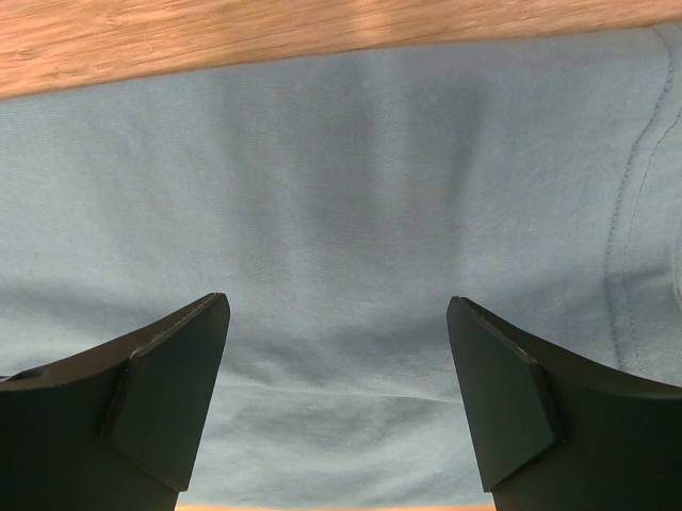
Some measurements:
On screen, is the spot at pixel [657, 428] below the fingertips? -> yes
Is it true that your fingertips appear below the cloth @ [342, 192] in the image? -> yes
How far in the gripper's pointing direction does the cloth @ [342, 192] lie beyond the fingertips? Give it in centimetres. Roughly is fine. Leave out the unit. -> 5
